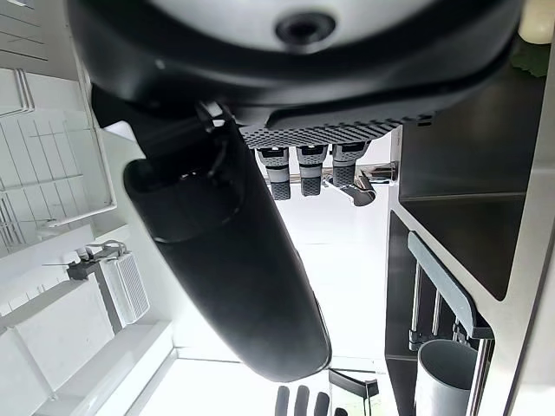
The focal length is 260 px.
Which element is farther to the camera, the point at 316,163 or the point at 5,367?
the point at 5,367

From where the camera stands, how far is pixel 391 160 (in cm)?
45.8

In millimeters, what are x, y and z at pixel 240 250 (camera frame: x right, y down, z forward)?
(-8, 8, 61)

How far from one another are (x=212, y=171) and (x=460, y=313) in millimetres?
277

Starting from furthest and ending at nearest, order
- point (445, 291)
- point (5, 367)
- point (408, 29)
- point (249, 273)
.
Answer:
point (5, 367) → point (445, 291) → point (249, 273) → point (408, 29)

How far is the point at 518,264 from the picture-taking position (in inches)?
6.77

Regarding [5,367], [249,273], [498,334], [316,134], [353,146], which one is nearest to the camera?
[249,273]

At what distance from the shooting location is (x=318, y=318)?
0.263 ft

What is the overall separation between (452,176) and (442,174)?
0.045 ft

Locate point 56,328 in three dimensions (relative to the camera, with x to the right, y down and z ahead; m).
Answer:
(-1.150, 0.588, 1.361)

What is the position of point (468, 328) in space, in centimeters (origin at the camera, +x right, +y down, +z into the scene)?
(16.5, 9.7, 22.5)

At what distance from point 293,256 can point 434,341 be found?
0.379 m

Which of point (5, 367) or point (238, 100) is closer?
point (238, 100)

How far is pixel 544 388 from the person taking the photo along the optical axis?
5.75 inches

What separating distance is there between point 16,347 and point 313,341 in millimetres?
1732

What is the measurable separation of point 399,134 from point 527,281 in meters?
0.312

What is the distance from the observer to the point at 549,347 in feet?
0.476

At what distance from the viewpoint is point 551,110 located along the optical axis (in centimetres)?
14.3

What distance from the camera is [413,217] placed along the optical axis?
1.195 ft

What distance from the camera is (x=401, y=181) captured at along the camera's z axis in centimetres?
43.5

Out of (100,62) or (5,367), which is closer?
(100,62)

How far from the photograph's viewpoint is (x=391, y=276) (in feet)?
1.779

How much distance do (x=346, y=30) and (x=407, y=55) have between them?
0.46 inches
